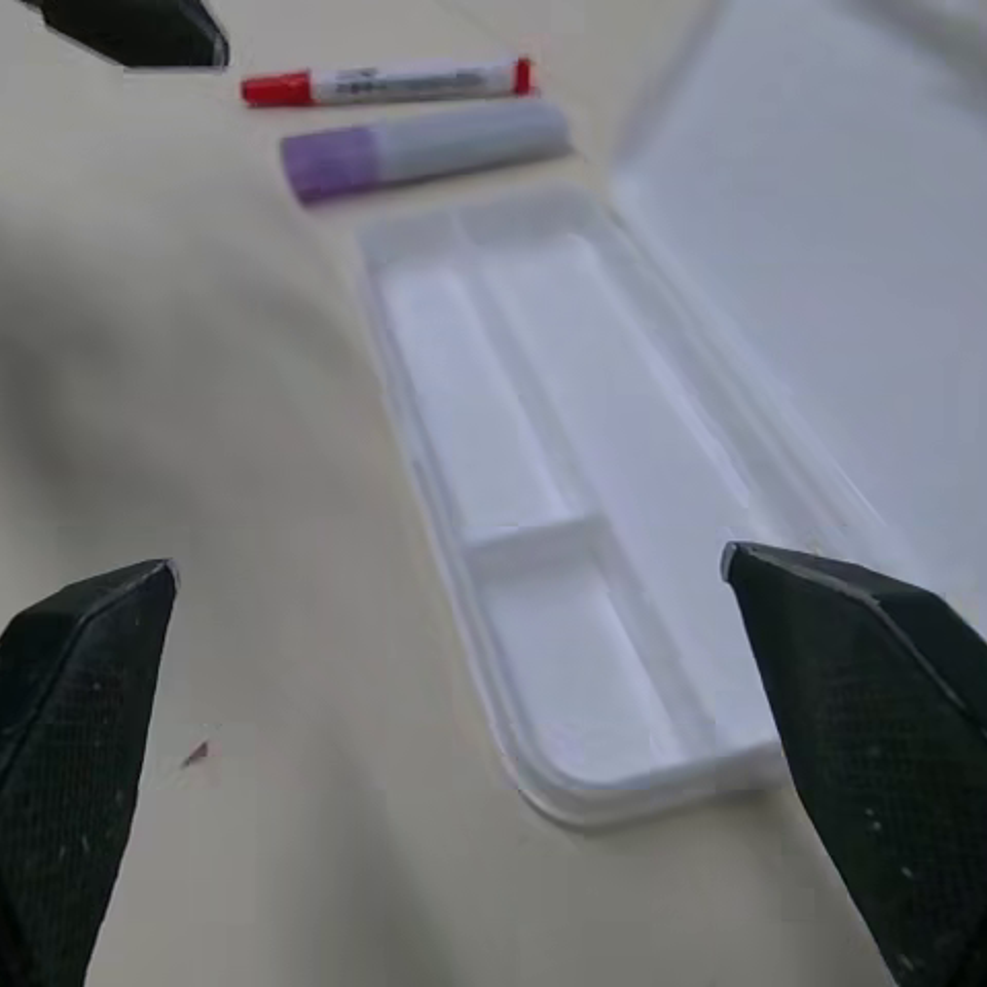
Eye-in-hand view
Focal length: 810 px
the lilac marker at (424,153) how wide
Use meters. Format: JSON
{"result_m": 0.026}
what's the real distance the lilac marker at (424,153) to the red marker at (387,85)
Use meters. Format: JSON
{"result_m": 0.071}
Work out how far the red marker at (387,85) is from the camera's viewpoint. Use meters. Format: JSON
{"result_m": 0.354}
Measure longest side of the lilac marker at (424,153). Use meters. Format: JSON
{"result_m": 0.111}
